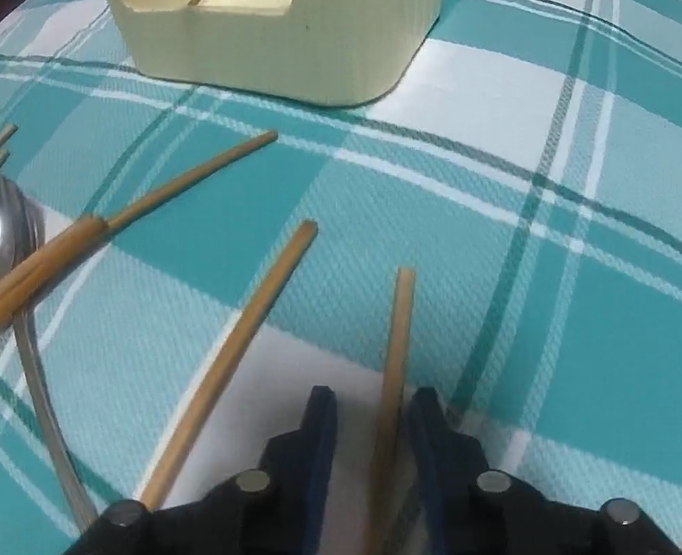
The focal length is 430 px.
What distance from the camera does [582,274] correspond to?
13.6 cm

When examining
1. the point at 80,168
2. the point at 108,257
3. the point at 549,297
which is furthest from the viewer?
the point at 80,168

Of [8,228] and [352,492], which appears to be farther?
[8,228]

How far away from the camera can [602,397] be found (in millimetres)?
116

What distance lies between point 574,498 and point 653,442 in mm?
35

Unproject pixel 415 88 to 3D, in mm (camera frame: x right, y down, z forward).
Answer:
(33, -87, 182)

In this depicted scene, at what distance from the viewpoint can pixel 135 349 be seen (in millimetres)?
137

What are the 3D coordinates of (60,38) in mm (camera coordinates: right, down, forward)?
(-236, -197, 257)

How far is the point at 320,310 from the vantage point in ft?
0.454

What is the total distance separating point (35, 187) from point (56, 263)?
0.068 meters

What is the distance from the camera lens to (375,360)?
0.130m

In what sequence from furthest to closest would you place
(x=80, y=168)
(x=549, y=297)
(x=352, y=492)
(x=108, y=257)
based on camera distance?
(x=80, y=168)
(x=108, y=257)
(x=549, y=297)
(x=352, y=492)

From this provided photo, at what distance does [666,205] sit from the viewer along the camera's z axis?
0.145 meters

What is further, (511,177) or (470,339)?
(511,177)

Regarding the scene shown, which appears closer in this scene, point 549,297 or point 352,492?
point 352,492

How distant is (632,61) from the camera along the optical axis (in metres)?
0.190

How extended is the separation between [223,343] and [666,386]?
0.153 metres

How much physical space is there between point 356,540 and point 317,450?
0.133 feet

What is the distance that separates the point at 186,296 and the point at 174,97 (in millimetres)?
114

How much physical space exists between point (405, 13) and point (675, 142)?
0.148m

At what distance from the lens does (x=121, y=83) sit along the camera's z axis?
0.208 m

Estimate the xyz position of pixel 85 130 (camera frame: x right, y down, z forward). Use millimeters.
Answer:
(-139, -79, 193)

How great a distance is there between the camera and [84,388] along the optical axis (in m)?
0.131
